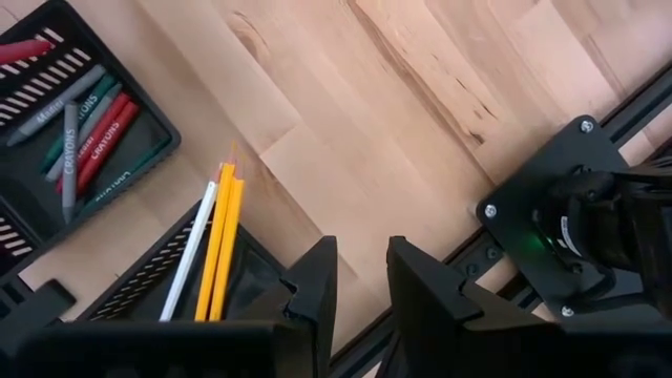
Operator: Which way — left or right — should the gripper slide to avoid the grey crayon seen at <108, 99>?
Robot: right
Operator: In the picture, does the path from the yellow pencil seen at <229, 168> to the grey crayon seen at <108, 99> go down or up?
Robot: up
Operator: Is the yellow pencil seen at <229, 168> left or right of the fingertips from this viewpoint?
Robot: left
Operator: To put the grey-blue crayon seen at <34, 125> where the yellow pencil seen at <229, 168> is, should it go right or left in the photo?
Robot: right
